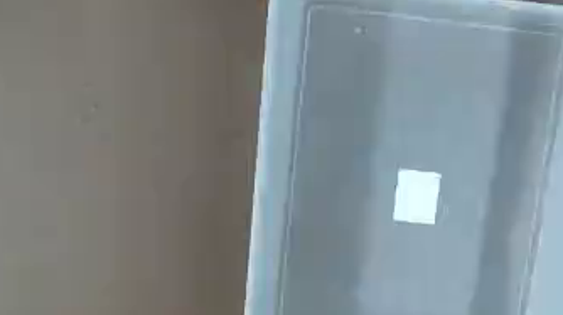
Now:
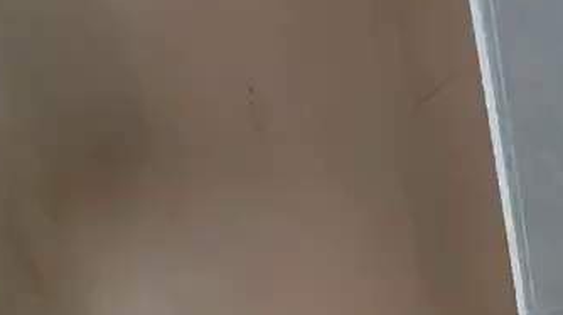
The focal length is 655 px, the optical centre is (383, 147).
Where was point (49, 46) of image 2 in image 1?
out of view
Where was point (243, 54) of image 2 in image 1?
[91, 55]
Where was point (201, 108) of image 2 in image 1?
[41, 88]
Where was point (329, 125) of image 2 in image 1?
[148, 134]
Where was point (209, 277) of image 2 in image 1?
[4, 236]
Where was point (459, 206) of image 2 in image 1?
[238, 231]
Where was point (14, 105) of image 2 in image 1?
out of view
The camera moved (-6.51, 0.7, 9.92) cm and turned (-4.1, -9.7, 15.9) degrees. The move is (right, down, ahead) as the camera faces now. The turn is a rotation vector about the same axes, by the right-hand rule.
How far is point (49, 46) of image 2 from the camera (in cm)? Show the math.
Match in image 1: out of view, so can't triangulate
Depth by eye ≈ 47.1 cm
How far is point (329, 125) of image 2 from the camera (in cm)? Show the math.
Match in image 1: (148, 134)
Lens distortion: small
Without the rotation = (148, 134) rotated by (4.1, 9.7, -15.9) degrees = (264, 136)
Disparity in x = 264 - 329 = -65 px
Pixels from centre = 264 - 383 = -119 px
Depth = (focal length · move right - pixels from centre · move ahead) / disparity = (655 · (-6.51) - (-119) · 9.92) / (-65) = (-4264.05 - (-1180.48)) / (-65) = -3083.57 / (-65) = 47.4 cm
